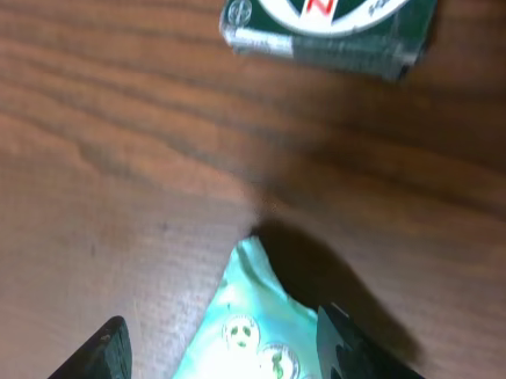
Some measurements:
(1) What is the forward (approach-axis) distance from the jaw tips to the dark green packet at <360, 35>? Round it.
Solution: approximately 5 cm
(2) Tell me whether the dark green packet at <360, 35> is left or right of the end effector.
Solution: right
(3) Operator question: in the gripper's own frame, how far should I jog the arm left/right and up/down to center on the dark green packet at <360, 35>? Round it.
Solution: 4 cm to the right and 7 cm up
